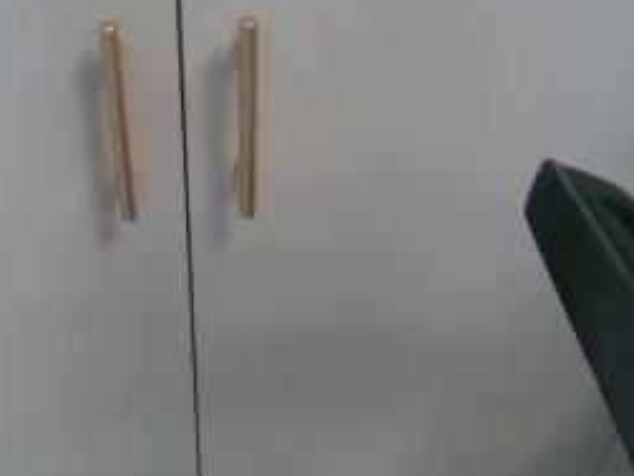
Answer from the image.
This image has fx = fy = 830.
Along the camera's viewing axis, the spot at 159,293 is 0.62 meters out.
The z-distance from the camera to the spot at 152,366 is 0.68 meters.
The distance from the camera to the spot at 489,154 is 0.58 meters.
